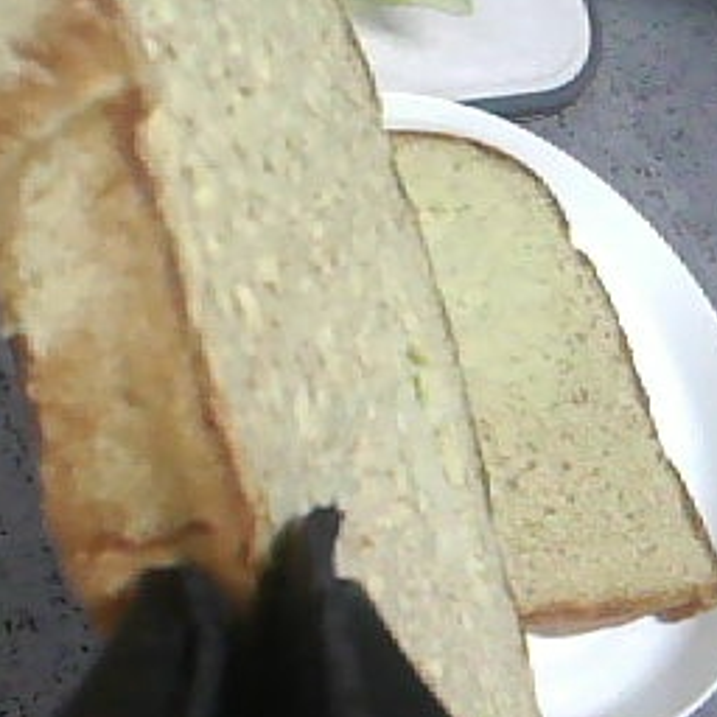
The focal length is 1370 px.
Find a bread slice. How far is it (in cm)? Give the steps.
Location: (603, 533)
Edges: (496, 151), (629, 617)
Size in pixels = sqrt((629 - 496)^2 + (617 - 151)^2) = 485 px
Physical size: about 13.4 cm
Depth = focal length * physical size / size in pixels = 1370 * 13.4 / 485 = 37.9 cm
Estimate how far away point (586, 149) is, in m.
0.443
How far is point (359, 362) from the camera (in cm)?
15.2
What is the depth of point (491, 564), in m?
0.181
